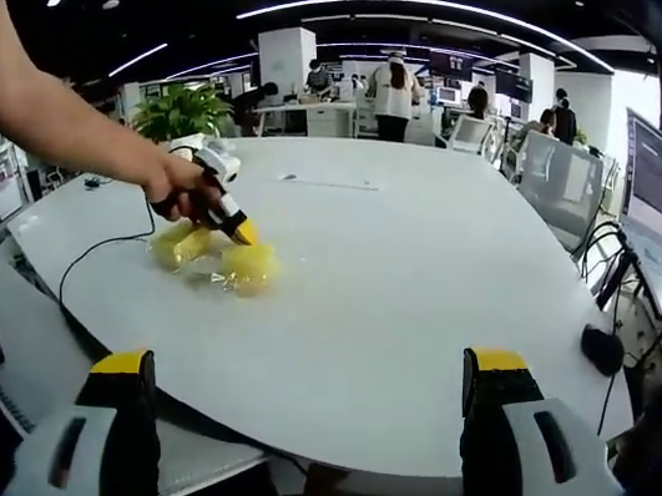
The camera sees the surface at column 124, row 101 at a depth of 3.901 m.
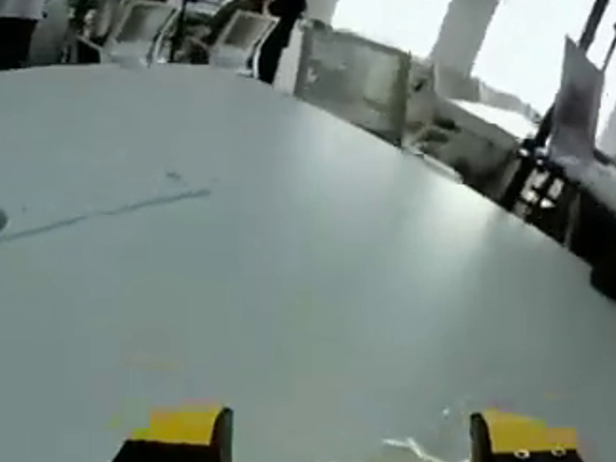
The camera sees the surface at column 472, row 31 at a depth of 3.843 m.
